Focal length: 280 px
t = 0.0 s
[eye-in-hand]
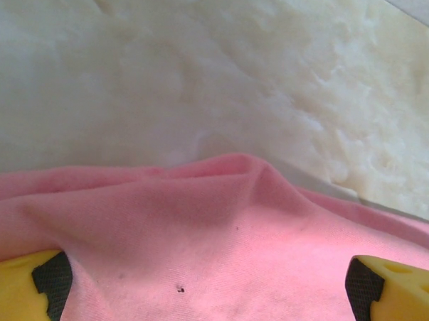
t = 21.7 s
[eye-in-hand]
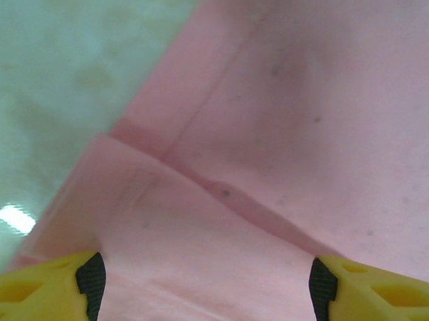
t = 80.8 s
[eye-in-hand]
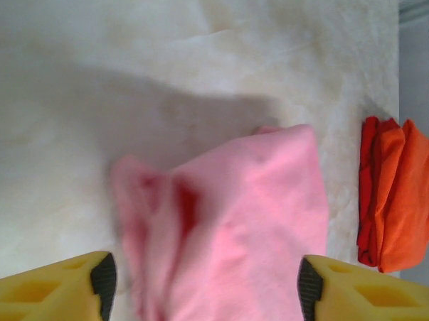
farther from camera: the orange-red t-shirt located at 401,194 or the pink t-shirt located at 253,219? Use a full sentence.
Out of the orange-red t-shirt located at 401,194 and the pink t-shirt located at 253,219, the one further from the camera is the orange-red t-shirt.
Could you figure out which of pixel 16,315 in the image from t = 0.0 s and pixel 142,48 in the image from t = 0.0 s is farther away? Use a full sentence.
Between pixel 16,315 in the image from t = 0.0 s and pixel 142,48 in the image from t = 0.0 s, the object deeper in the scene is pixel 142,48 in the image from t = 0.0 s.
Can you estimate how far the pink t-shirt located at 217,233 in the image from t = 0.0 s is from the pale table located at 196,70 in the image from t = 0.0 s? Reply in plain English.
Straight-line distance, the pale table located at 196,70 in the image from t = 0.0 s to the pink t-shirt located at 217,233 in the image from t = 0.0 s: 6.7 cm.
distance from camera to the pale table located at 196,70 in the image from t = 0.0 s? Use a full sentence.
The camera is separated from the pale table located at 196,70 in the image from t = 0.0 s by 11.5 cm.
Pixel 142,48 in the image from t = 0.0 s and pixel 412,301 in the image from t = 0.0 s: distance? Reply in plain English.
Straight-line distance, pixel 142,48 in the image from t = 0.0 s to pixel 412,301 in the image from t = 0.0 s: 11.4 cm.
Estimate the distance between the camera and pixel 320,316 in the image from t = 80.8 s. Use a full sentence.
From where the picture was taken, pixel 320,316 in the image from t = 80.8 s is about 8.1 cm away.
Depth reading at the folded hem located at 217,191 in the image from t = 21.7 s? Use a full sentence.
Relative to the camera, the folded hem located at 217,191 in the image from t = 21.7 s sits at a depth of 12.0 cm.
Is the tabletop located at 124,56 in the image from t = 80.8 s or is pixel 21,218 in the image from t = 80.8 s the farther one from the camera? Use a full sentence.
In terms of distance to the camera, between the tabletop located at 124,56 in the image from t = 80.8 s and pixel 21,218 in the image from t = 80.8 s the larger belongs to the tabletop located at 124,56 in the image from t = 80.8 s.
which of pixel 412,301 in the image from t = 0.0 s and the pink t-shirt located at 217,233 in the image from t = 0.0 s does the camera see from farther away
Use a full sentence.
Given pixel 412,301 in the image from t = 0.0 s and the pink t-shirt located at 217,233 in the image from t = 0.0 s, the farther one from the lens is the pink t-shirt located at 217,233 in the image from t = 0.0 s.
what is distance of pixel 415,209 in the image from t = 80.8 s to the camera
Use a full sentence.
Pixel 415,209 in the image from t = 80.8 s has a depth from the camera of 38.8 cm.
